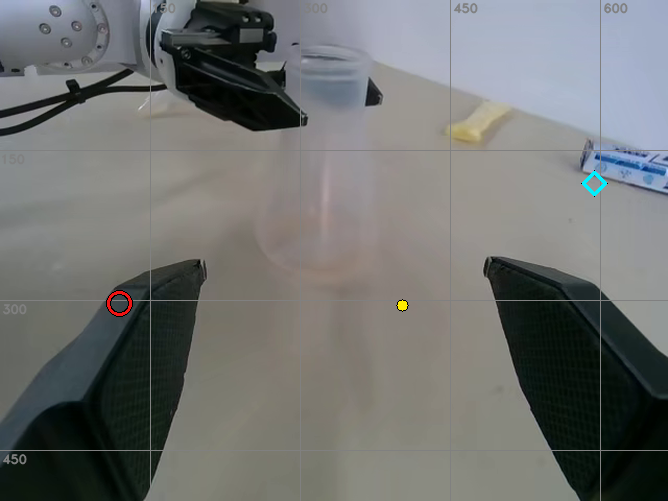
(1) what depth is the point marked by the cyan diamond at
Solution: Approximately 18.1 in.
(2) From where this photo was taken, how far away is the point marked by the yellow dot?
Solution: Approximately 9.9 in.
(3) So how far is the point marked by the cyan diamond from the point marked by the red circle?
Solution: Approximately 20.5 in.
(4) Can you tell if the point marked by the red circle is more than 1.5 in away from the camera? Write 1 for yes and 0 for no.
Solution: 1
